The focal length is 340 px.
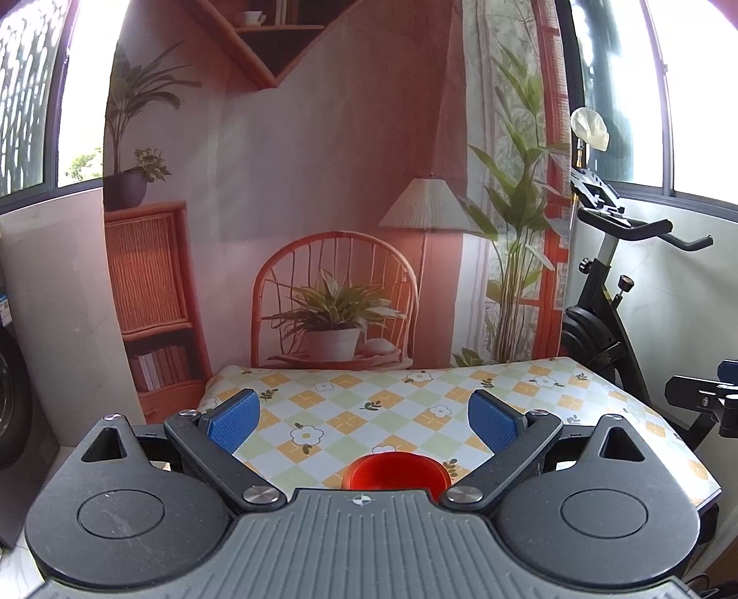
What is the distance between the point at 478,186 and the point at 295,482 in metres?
0.779

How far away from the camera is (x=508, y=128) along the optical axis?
77.2 centimetres

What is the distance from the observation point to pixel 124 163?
1.877 feet

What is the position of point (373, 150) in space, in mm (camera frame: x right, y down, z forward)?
(26, -360, 717)

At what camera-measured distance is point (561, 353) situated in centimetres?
109.1

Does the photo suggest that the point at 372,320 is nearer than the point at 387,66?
No

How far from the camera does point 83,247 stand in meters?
0.841

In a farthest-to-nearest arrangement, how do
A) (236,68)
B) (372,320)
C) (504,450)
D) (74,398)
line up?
(74,398) → (372,320) → (236,68) → (504,450)

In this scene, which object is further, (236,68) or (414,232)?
(414,232)

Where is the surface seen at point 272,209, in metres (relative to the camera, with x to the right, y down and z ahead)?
(-0.194, -0.220, 0.708)

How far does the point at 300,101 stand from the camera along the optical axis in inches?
25.12

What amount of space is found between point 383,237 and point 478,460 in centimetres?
52.7

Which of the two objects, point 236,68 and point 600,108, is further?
point 600,108

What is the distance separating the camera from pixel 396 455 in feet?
1.432

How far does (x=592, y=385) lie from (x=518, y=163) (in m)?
0.613

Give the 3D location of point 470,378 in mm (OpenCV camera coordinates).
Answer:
(254, 159, 771)

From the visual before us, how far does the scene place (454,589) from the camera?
0.120 feet

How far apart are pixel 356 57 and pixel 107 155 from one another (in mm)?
605

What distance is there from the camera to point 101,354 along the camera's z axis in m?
0.959

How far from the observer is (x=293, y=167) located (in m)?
0.688

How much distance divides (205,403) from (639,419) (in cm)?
93.7

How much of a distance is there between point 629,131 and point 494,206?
3.380ft

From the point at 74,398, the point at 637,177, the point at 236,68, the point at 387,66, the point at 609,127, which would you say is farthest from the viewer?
the point at 609,127
